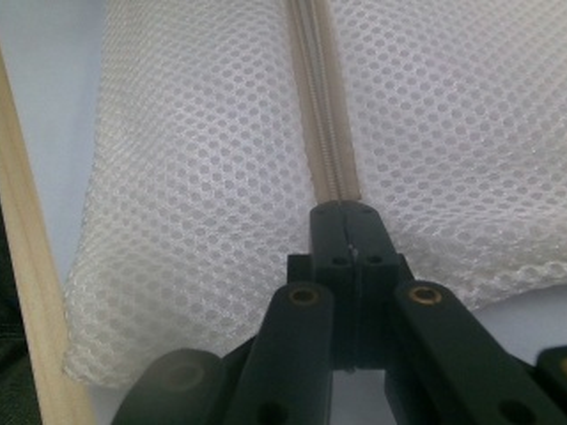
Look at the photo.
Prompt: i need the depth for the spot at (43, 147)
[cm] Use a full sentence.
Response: The range from the camera to the spot at (43, 147) is 16.6 cm.

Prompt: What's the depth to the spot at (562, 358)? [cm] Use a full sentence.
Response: The picture puts the spot at (562, 358) at a depth of 5.5 cm.

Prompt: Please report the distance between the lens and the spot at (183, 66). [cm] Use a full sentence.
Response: The z-distance from the camera to the spot at (183, 66) is 14.4 cm.

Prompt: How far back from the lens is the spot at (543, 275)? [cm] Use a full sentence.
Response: Seen from the camera, the spot at (543, 275) lies at a depth of 8.7 cm.

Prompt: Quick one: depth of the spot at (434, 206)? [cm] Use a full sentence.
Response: The spot at (434, 206) sits 9.7 cm from the camera.

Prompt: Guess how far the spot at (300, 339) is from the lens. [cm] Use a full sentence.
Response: Measured from the camera, the spot at (300, 339) is 6.0 cm away.

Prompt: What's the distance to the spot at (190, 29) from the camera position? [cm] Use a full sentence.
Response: The distance from the camera to the spot at (190, 29) comes out to 16.2 cm.

